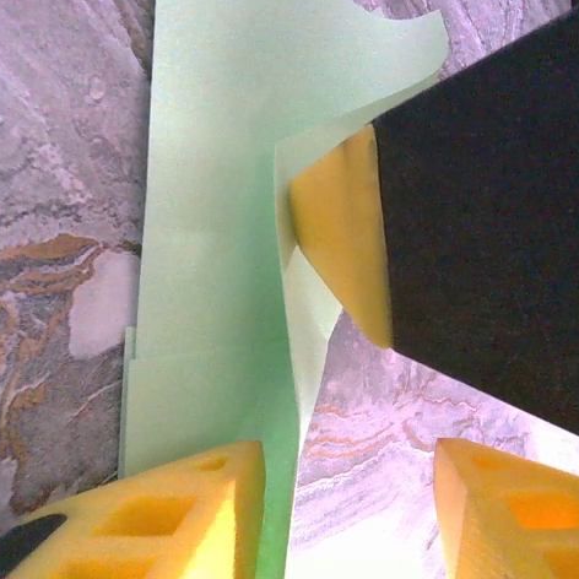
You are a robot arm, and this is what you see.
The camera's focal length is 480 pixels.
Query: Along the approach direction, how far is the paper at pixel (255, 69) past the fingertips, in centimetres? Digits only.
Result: 5.3
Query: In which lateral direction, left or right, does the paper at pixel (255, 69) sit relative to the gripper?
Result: left
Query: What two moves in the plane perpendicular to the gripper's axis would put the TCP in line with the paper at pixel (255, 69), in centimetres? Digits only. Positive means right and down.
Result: [-2.2, -6.9]
